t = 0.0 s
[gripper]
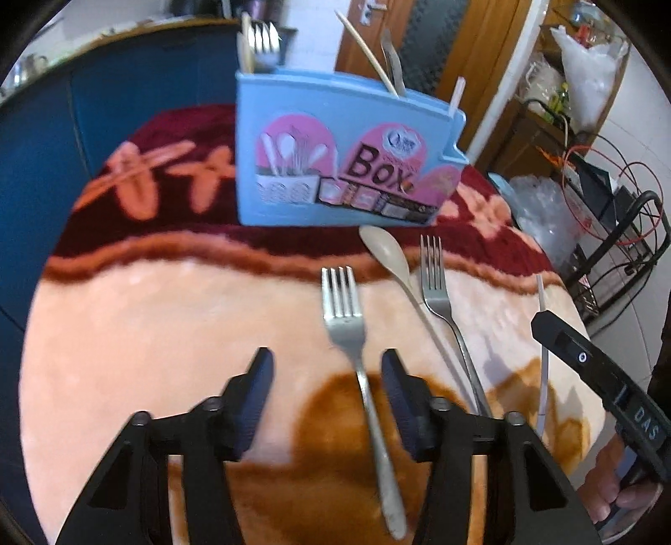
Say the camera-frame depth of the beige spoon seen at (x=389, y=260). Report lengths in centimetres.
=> 18.8
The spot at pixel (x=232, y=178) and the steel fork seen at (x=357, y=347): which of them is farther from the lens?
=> spot at pixel (x=232, y=178)
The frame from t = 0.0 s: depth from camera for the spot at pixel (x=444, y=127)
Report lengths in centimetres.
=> 14.6
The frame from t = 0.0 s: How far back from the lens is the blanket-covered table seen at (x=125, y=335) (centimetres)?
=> 12.0
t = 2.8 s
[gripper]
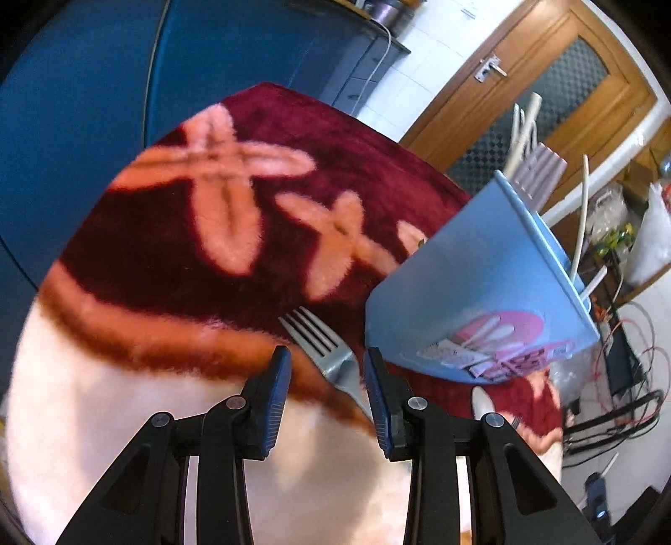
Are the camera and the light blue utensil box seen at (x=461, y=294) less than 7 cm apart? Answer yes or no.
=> no
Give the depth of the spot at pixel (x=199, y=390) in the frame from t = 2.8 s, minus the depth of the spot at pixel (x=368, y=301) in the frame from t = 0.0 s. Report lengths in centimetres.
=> -7.2
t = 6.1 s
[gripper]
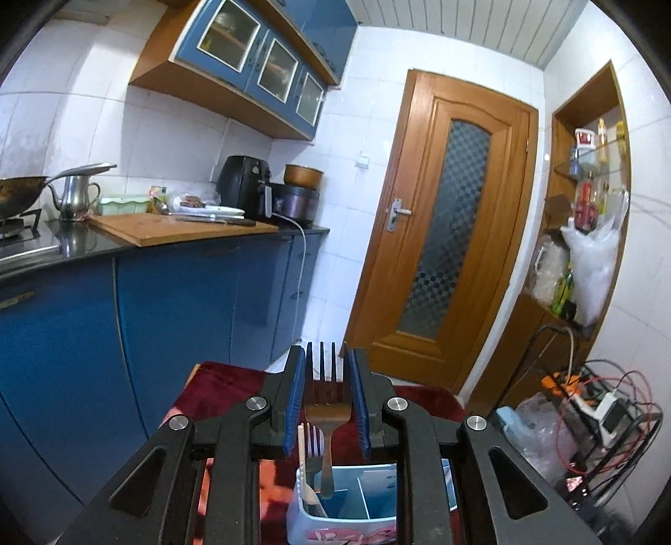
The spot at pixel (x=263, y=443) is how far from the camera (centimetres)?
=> 6.4
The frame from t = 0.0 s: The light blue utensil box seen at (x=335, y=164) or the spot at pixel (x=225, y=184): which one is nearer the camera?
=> light blue utensil box seen at (x=335, y=164)
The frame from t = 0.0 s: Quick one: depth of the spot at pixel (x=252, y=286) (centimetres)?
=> 15.8
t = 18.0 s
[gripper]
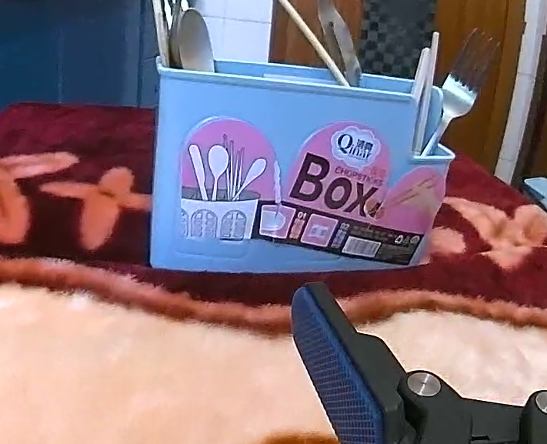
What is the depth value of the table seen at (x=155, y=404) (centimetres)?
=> 18.1
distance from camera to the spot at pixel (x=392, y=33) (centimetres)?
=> 142.2
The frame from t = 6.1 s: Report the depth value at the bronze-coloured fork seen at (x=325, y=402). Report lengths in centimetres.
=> 10.8
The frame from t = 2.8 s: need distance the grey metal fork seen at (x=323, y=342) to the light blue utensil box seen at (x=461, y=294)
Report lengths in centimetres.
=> 7.6
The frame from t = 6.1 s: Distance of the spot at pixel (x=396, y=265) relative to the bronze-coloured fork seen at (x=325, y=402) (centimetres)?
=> 133.9
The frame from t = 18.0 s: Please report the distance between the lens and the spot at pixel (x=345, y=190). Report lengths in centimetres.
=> 27.2
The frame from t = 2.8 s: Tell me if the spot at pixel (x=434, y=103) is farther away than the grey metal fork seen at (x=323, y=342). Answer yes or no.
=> yes
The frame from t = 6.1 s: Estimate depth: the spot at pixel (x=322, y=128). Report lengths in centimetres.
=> 140.3
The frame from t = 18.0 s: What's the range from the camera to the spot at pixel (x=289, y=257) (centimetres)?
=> 28.5
